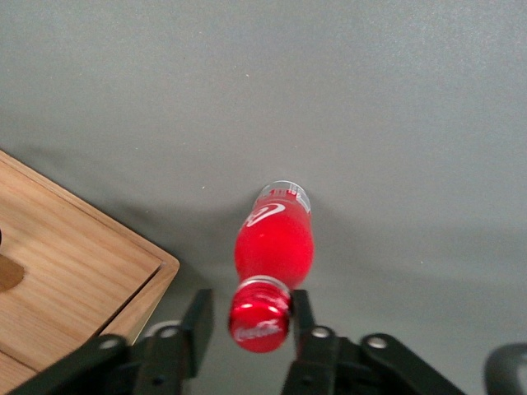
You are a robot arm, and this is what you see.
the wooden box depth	235 millimetres
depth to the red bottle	178 millimetres
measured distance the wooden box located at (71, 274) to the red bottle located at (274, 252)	163 millimetres
